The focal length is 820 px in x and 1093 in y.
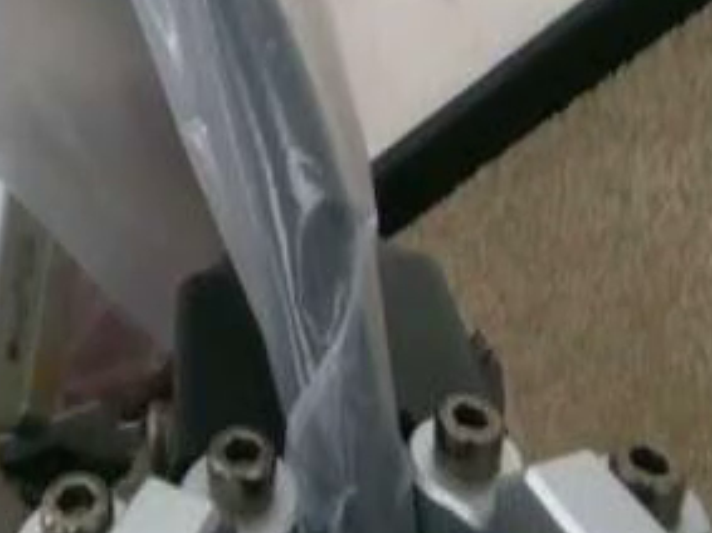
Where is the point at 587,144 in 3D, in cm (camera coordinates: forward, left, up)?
(54.0, -13.8, 5.7)

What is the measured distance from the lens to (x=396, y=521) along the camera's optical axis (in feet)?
0.302

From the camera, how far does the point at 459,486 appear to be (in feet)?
0.306

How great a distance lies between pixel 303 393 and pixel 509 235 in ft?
1.507

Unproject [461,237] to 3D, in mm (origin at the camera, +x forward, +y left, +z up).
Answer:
(560, -65, 15)

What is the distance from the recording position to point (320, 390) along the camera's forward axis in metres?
0.094

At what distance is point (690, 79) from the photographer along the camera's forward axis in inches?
20.59

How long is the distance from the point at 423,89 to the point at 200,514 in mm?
468

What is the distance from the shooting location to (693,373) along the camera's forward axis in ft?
1.520

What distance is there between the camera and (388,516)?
0.301 feet

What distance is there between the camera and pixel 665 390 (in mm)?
466

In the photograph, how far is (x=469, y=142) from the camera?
1.819ft

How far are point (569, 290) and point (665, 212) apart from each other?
6.0cm

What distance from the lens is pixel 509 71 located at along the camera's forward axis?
53.2cm

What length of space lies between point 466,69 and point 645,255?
0.429ft

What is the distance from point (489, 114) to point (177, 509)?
48.6cm

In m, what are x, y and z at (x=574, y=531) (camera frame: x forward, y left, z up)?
(0.078, -0.019, -0.018)
